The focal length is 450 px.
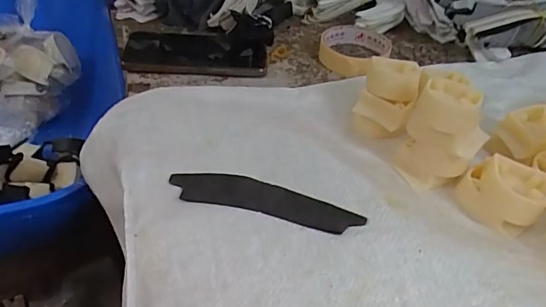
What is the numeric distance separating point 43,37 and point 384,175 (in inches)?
24.82

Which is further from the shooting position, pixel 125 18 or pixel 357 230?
pixel 125 18

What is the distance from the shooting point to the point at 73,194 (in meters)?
0.486

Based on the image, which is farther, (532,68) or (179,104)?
(532,68)

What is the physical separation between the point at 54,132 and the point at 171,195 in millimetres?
509

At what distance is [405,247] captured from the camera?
0.329 meters

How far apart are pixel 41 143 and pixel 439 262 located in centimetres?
67.4

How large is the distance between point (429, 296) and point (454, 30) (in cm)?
43.0

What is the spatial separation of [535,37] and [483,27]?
0.075 metres

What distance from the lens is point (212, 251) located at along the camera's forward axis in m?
0.326

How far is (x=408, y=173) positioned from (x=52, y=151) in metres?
0.566

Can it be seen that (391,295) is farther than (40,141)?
No

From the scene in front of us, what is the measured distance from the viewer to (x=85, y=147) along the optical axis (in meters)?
0.430

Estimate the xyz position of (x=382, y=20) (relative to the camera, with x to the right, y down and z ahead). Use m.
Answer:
(0.152, -0.185, 0.624)

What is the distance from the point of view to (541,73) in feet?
1.790

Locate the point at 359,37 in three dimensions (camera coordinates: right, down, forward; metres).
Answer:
(0.113, -0.153, 0.590)

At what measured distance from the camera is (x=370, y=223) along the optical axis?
341 millimetres

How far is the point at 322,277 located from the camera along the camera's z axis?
318mm

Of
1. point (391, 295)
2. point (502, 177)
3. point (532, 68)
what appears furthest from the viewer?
point (532, 68)

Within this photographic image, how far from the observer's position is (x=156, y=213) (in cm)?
35.0

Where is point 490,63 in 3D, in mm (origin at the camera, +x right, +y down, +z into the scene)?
(264, -109, 547)

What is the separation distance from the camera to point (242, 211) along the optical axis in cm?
34.9

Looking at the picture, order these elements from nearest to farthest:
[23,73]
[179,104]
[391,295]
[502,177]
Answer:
[391,295] < [502,177] < [179,104] < [23,73]
